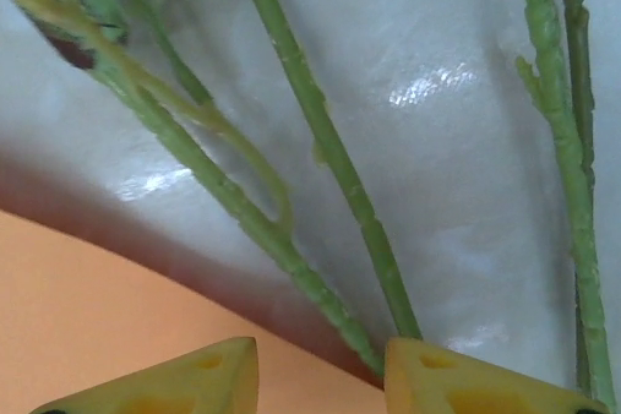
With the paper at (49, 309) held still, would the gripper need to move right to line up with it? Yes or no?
no
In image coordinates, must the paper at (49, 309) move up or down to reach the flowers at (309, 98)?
up
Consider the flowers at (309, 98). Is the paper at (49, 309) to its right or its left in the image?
left
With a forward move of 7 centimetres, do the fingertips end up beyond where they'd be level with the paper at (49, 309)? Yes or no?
yes
